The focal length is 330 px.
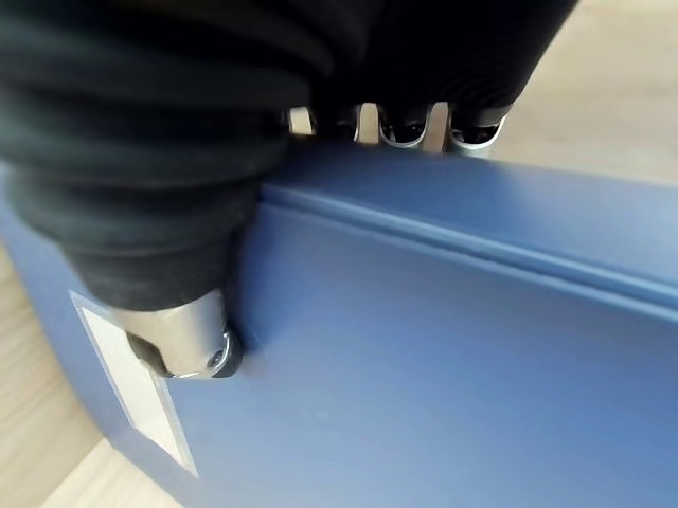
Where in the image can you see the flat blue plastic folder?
(445, 370)

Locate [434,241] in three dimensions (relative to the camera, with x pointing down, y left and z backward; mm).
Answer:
(-5, -20, -58)

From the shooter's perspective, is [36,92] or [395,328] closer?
[36,92]

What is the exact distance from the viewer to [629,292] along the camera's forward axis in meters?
0.05

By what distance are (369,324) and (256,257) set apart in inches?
1.25

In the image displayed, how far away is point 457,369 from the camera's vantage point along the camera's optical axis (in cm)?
6.7

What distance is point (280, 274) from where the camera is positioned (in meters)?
0.08

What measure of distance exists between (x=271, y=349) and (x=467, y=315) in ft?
0.18

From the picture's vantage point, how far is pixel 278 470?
5.02 inches

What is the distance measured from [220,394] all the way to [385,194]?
3.72 inches

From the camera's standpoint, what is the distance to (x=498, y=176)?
7.3 cm

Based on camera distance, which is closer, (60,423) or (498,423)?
(498,423)

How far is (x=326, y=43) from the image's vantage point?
0.05 m

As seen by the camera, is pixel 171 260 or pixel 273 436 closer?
pixel 171 260

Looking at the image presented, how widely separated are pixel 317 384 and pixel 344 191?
54 mm

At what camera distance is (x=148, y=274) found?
70 millimetres

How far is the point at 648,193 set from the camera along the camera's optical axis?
0.232 ft

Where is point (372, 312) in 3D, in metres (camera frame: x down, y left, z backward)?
(0.009, -0.011, -0.071)
